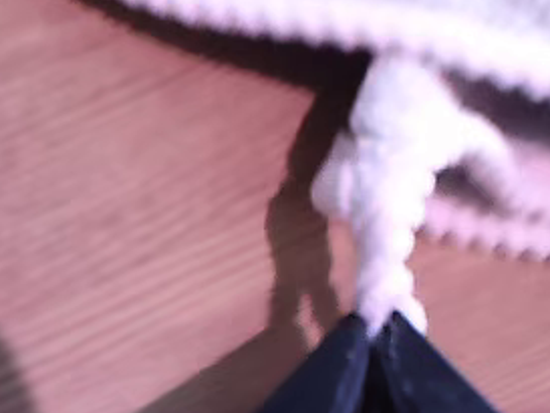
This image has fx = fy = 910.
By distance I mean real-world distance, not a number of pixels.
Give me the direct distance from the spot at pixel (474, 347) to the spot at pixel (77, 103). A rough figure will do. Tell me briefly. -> 3 inches or so.
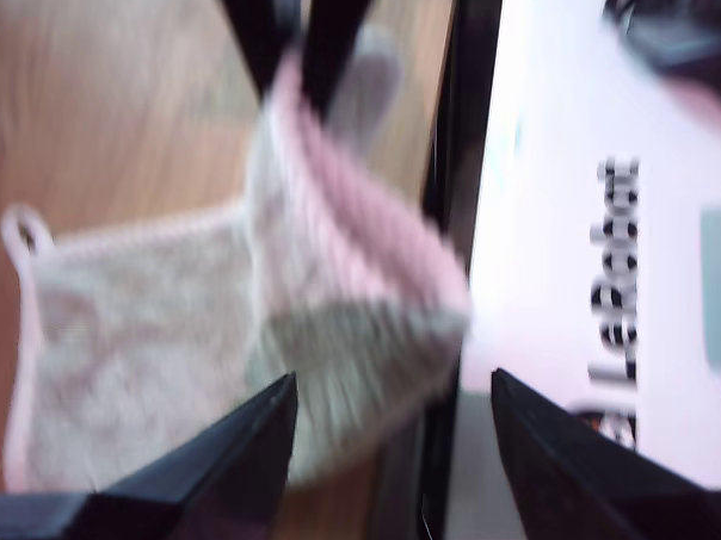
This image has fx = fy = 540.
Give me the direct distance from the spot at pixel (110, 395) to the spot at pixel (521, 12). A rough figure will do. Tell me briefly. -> 12 inches or so.
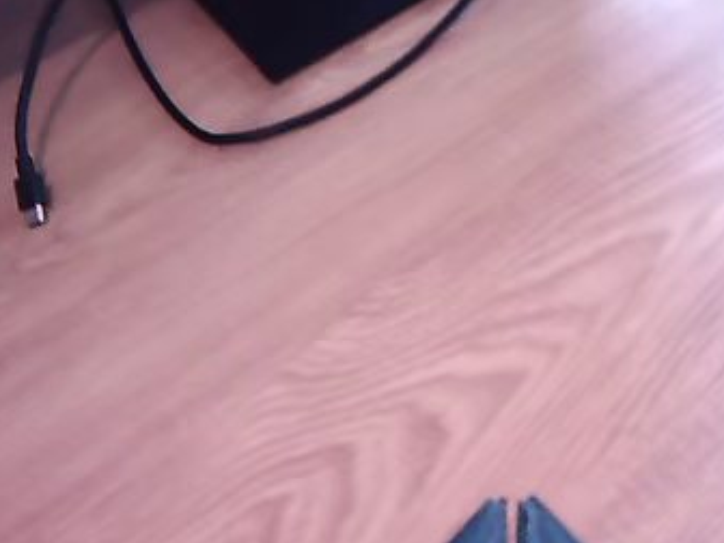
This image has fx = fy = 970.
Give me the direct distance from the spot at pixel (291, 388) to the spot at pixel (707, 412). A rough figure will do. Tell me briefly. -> 5 inches or so.
